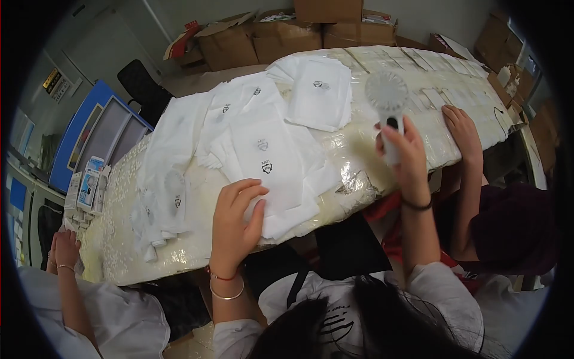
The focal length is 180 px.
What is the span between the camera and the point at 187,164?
0.360m

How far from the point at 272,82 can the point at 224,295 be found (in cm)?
46.7

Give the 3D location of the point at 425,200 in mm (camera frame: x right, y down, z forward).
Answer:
(219, 19, 228)

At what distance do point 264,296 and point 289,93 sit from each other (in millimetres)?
501

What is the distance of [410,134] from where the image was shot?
218 millimetres

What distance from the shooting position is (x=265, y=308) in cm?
41.9

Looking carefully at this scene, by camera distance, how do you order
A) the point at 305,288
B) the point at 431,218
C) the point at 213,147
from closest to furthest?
1. the point at 431,218
2. the point at 213,147
3. the point at 305,288

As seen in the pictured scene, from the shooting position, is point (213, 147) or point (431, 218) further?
point (213, 147)

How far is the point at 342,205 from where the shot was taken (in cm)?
28.7

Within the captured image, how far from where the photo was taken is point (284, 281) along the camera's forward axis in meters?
0.432

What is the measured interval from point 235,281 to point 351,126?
0.345 m

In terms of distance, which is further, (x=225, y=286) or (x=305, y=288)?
(x=305, y=288)

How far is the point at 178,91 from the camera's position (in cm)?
194.8

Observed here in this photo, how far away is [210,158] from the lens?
361 millimetres

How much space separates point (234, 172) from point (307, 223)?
16.1 cm

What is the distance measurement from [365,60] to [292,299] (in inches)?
26.00

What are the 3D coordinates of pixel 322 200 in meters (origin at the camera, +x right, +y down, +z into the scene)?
(0.060, 0.020, 0.300)

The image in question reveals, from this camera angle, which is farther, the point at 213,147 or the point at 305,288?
the point at 305,288

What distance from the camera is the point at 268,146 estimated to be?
331mm

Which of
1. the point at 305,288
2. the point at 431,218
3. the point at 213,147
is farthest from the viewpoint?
the point at 305,288

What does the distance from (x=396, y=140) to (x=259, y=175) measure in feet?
0.750

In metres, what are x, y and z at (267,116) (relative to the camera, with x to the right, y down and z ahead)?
(-0.038, -0.146, 0.353)

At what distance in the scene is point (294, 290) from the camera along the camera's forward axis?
40.5 cm
